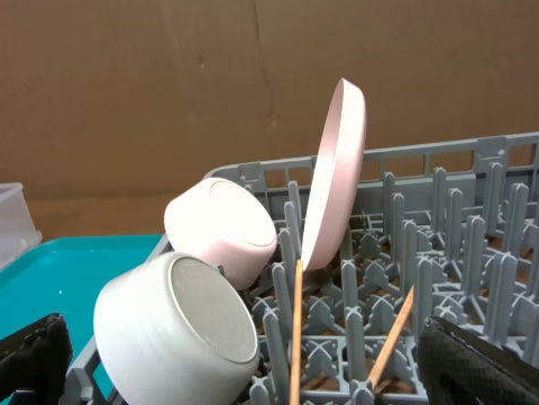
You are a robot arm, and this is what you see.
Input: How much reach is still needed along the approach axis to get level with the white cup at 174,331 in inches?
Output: Approximately 3.1 in.
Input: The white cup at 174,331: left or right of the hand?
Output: I'd say left.
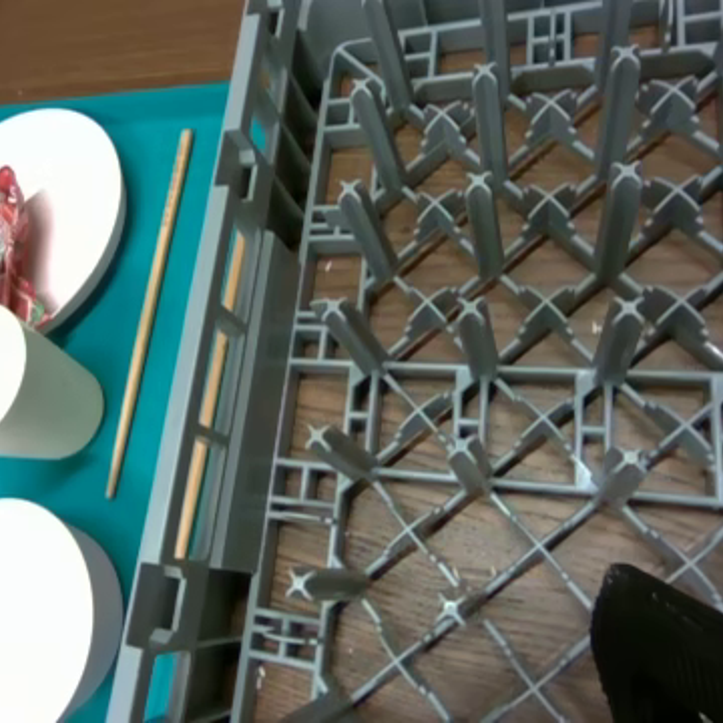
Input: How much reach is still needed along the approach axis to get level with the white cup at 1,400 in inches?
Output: Approximately 8.2 in.
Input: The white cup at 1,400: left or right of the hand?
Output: I'd say left.
